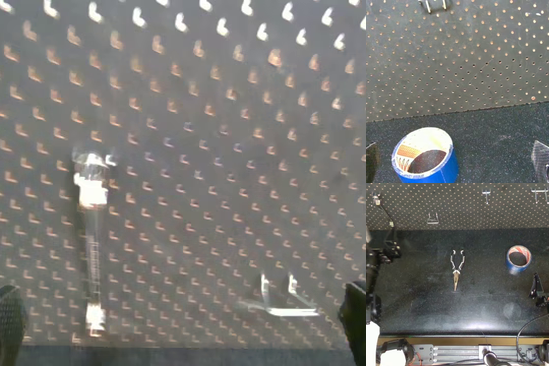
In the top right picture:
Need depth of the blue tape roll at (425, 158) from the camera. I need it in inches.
About 10.9 inches.
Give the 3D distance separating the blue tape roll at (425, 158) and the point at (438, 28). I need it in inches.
About 9.1 inches.
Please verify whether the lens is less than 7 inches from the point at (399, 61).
No.
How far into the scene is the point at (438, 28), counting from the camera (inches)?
About 11.9 inches.
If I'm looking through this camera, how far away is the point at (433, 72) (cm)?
About 34.1 centimeters.
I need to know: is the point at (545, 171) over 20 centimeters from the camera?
No.
